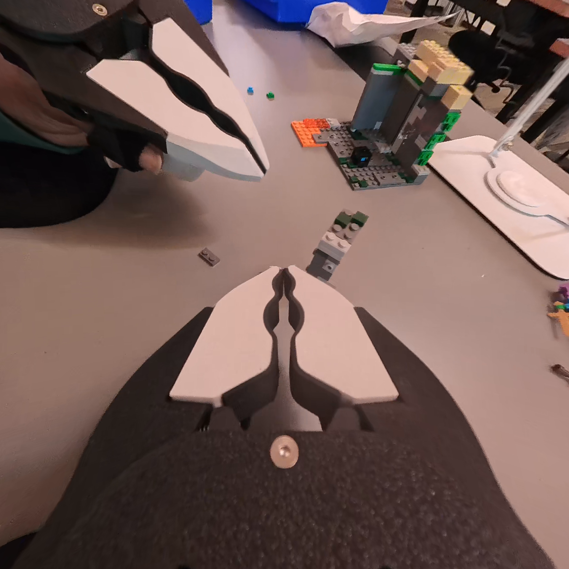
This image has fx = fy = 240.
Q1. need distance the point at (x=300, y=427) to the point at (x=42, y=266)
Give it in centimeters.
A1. 21.0

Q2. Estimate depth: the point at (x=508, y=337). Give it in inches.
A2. 8.0

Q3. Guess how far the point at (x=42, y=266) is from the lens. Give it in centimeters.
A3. 17.0

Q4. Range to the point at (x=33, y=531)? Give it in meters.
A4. 0.110

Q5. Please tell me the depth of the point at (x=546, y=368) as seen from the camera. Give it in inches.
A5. 7.6

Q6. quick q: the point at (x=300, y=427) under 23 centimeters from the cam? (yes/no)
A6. yes

